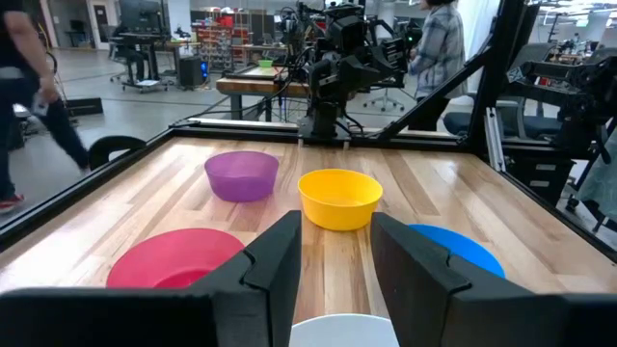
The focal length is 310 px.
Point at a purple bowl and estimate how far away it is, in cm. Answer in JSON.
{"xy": [252, 181], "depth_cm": 47.2}
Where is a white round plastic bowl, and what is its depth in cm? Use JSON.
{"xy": [337, 331], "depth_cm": 21.6}
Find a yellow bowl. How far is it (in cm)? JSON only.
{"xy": [341, 193], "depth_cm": 49.9}
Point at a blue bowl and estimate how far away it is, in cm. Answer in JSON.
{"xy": [459, 244], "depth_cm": 34.5}
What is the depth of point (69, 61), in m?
4.47
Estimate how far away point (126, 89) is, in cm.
457.5
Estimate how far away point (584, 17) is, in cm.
348.6
